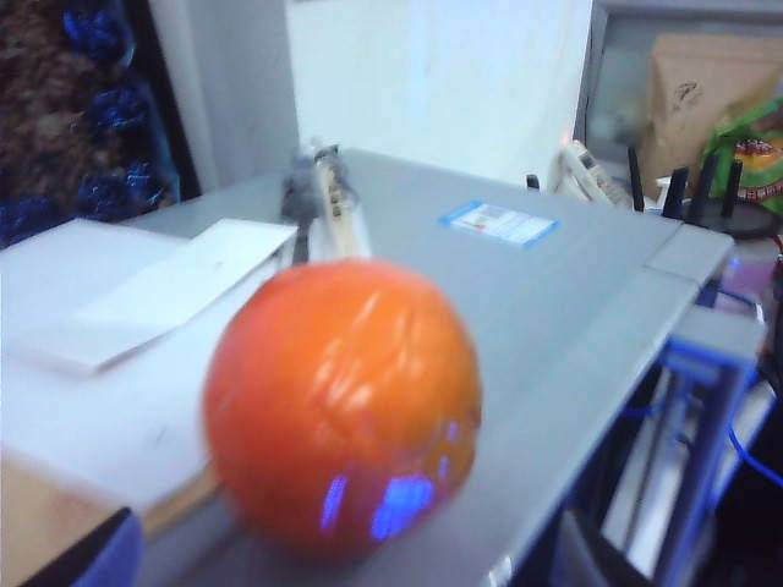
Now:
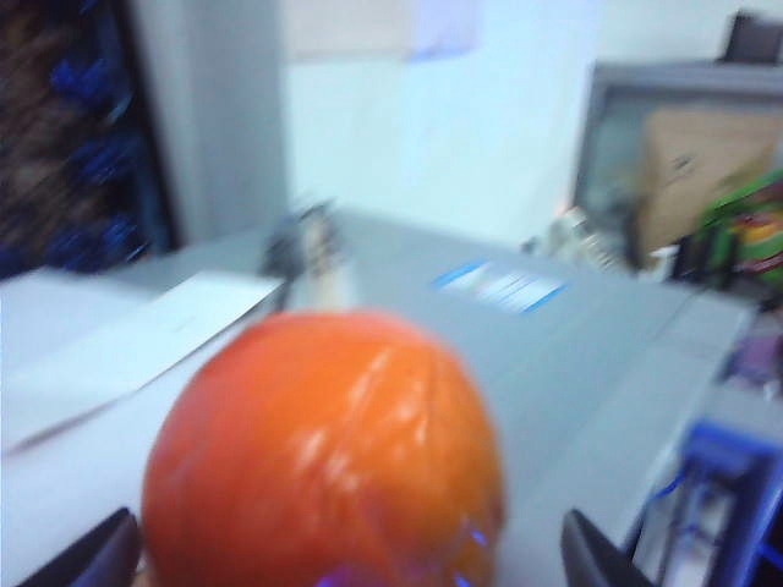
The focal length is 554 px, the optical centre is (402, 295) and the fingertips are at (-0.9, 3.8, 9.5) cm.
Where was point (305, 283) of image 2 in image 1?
[321, 225]
